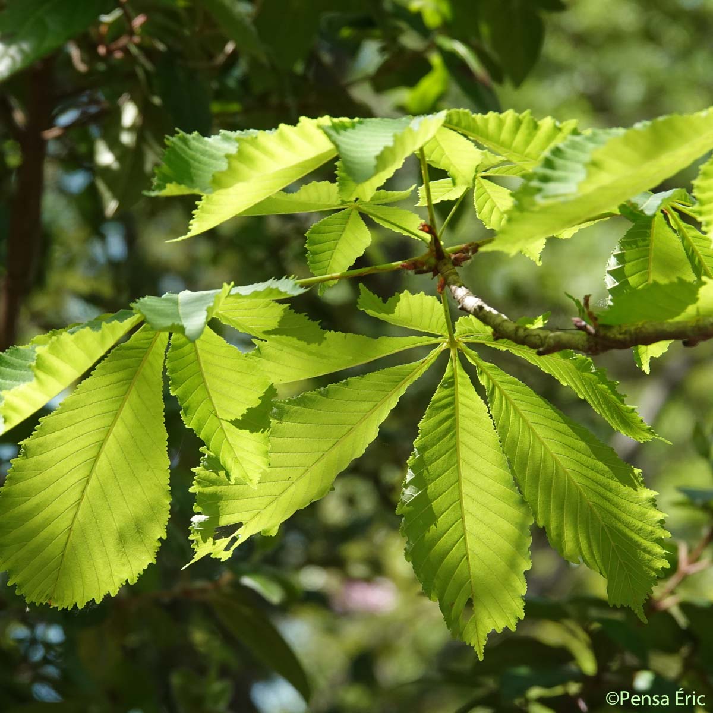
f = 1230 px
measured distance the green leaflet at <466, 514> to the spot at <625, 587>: 85 mm.
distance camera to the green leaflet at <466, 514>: 605 mm.
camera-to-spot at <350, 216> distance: 643 mm.
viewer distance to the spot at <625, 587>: 603 mm.
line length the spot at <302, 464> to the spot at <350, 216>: 135 mm.
